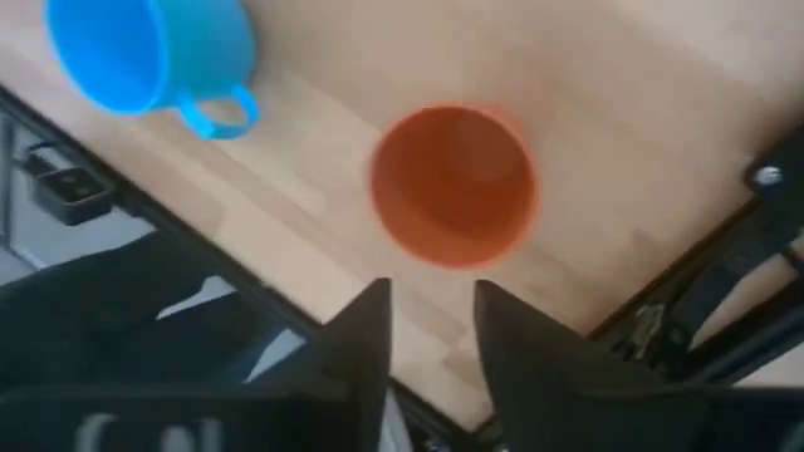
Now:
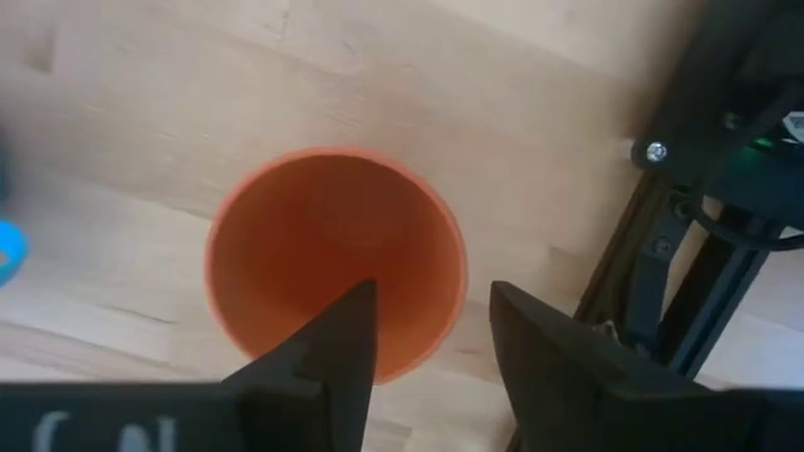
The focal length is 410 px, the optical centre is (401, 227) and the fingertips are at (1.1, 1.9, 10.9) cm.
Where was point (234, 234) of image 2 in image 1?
[392, 152]
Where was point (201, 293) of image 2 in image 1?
[357, 179]
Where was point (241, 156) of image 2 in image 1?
[411, 91]
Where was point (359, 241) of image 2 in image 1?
[476, 175]
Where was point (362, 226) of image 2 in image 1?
[482, 165]
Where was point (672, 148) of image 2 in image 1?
[788, 177]
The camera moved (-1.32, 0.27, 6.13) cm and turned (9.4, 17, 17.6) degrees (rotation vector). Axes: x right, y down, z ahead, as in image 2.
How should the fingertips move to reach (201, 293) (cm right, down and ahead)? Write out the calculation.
Match in image 1: (357, 179)
Lens distortion: small
With the camera's turn undone = (357, 179) rotated by (-9.4, -17, -17.6) degrees = (225, 281)
Shift in x = 225 − 201 = 24 px
Pixels from centre = 225 − 401 = -176 px
Depth = (focal length × move right − pixels from centre × move ahead) ÷ shift = (410 × (-1.32) − (-176) × 6.13) ÷ 24 = (-541.2 − (-1078.88)) ÷ 24 = 537.68 ÷ 24 = 22.4 cm
Right of the camera = (x − centre x) × depth ÷ focal length = (201 − 401) × 22.4 ÷ 410 = -10.9 cm
Down from the camera = (y − centre y) × depth ÷ focal length = (293 − 227) × 22.4 ÷ 410 = 3.6 cm
From the fingertips = (right, down, depth) − fingertips = (-10.9, 3.6, 22.4) − (1.1, 1.9, 10.9) = (-12.0, 1.7, 11.5) cm
Would closing now pinch that exact spot? no
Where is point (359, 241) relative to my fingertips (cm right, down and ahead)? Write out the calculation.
Match in image 1: (476, 175)
Lens distortion: small, but the parallax is too slight for a reliable depth
Depth ≈ 20.1 cm
Right of the camera = (x − centre x) × depth ÷ focal length = (359 − 401) × 20.1 ÷ 410 = -2.1 cm
Down from the camera = (y − centre y) × depth ÷ focal length = (241 − 227) × 20.1 ÷ 410 = 0.7 cm
From the fingertips = (right, down, depth) − fingertips = (-2.1, 0.7, 20.1) − (1.1, 1.9, 10.9) = (-3.2, -1.2, 9.2) cm
Would closing now pinch that exact spot? no
